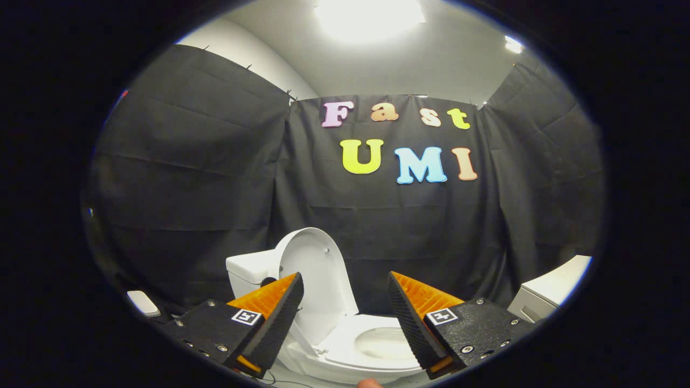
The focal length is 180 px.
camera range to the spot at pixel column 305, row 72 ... 91.6 in
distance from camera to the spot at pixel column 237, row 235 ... 36.3 in
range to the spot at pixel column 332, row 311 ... 19.7 in
